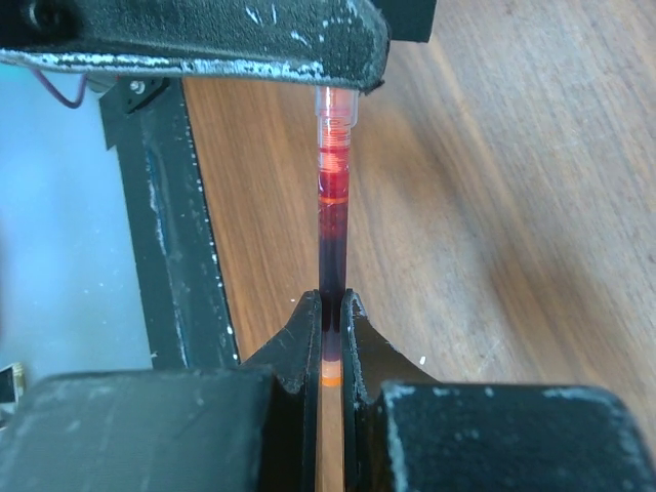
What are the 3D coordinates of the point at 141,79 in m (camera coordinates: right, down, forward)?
(-0.202, -0.179, 0.414)

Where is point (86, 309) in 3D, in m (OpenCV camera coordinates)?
(-0.289, 0.065, 0.462)

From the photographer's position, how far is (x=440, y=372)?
0.258 m

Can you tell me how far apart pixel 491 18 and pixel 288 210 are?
19.1 cm

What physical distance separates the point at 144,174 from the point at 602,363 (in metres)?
0.420

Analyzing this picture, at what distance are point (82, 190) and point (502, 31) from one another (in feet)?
1.540

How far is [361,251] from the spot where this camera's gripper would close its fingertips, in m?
0.143

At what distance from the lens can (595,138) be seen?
217 mm

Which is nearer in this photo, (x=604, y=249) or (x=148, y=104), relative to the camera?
(x=604, y=249)

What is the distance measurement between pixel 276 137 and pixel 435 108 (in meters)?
0.134

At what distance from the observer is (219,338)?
35.5 cm

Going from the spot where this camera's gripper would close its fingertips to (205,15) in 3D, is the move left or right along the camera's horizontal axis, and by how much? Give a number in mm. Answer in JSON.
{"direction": "left", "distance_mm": 25}

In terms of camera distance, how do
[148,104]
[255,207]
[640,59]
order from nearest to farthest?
[640,59], [255,207], [148,104]

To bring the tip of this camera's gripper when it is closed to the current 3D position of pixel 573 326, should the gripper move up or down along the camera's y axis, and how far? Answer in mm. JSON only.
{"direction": "down", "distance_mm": 23}

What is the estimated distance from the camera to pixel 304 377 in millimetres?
72

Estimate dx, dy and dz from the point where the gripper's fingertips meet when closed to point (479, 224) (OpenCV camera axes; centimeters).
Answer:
(8.9, -3.5, 9.9)

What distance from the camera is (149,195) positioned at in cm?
40.9

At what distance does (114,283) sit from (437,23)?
0.398 meters

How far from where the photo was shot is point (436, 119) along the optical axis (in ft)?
0.865

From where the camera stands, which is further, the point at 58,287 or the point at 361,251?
the point at 58,287

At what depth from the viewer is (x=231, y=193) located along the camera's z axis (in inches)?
14.08

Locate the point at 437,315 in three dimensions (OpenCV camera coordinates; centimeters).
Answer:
(6.5, 4.0, 26.0)

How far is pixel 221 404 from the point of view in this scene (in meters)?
0.033

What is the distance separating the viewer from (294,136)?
0.323 meters

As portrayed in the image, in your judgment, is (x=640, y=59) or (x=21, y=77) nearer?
(x=640, y=59)

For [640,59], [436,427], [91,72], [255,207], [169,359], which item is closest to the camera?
[436,427]

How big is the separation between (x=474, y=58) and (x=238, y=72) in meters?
0.217
